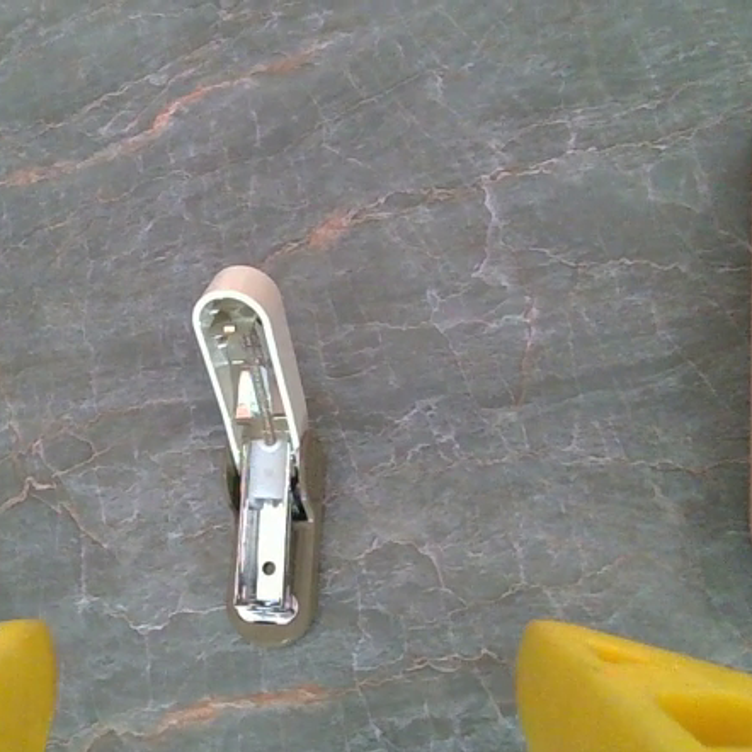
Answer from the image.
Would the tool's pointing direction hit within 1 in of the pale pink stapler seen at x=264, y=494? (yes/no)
no
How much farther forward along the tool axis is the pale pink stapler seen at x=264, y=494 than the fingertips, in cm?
10.2
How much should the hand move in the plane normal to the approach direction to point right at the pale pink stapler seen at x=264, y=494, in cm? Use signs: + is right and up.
[-0.6, -4.1]
